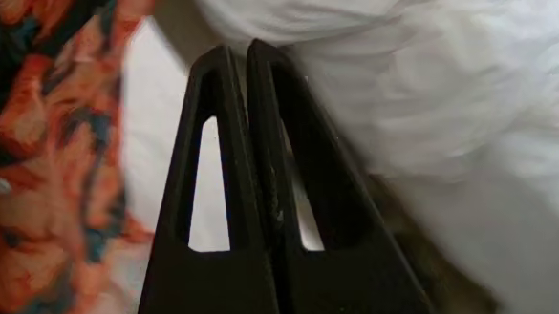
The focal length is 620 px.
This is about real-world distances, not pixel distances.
As the crow flies, point (449, 123) to point (431, 107) is 0.04 m.
From the lens, point (548, 250) is about 1.10 m away.
The real-world distance between point (349, 52) and point (434, 195) is approximately 0.31 m.
The distance from the camera to point (449, 123) is 1.07 m.
